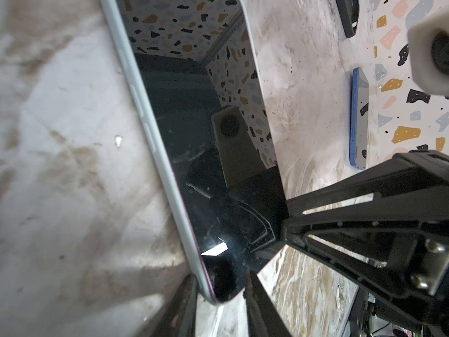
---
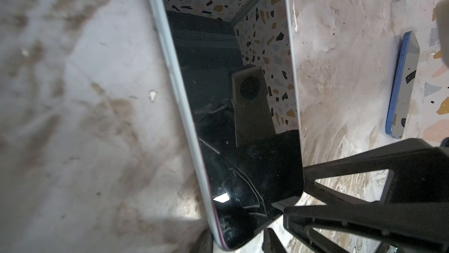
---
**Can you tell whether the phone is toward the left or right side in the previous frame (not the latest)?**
Right.

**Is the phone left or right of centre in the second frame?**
Right.

